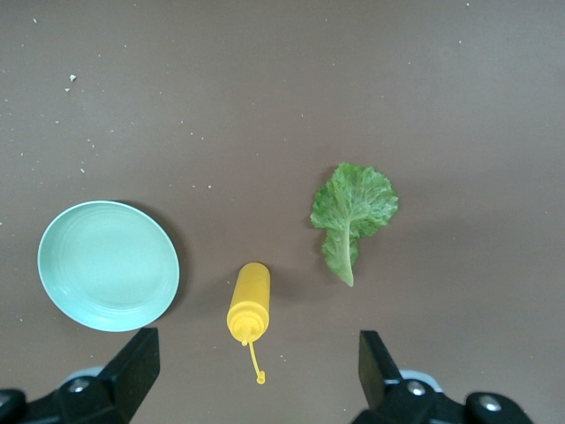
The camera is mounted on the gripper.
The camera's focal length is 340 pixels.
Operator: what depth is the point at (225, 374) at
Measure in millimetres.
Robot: around 555 millimetres
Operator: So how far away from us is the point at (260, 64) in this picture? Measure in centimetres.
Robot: around 45.2 centimetres
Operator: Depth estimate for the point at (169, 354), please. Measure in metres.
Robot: around 0.544 metres
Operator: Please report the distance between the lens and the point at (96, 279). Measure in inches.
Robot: around 20.0 inches
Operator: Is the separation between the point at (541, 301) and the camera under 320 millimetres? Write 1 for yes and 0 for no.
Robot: 0
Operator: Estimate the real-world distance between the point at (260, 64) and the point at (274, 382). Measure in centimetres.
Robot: around 49.1 centimetres
